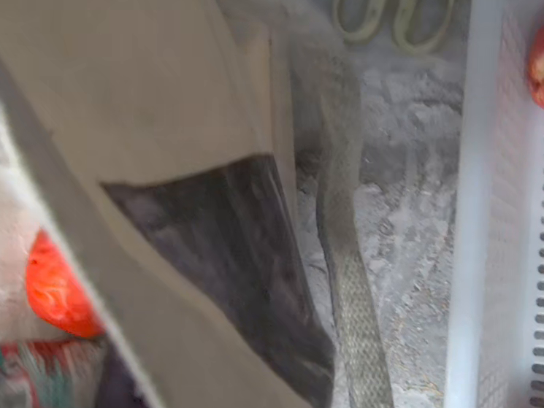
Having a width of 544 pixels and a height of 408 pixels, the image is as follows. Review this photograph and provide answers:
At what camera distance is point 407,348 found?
0.33 meters

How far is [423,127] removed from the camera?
0.34 metres

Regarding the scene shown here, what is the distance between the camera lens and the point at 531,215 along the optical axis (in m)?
0.31

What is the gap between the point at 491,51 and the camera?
23.4 cm

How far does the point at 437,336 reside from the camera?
32.4 centimetres

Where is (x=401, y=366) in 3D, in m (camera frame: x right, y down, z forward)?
(0.088, 0.105, 0.330)

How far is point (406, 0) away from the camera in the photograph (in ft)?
1.13

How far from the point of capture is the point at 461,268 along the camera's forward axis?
226 mm

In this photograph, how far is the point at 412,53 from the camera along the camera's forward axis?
1.135ft

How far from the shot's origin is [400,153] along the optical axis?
34.5 centimetres
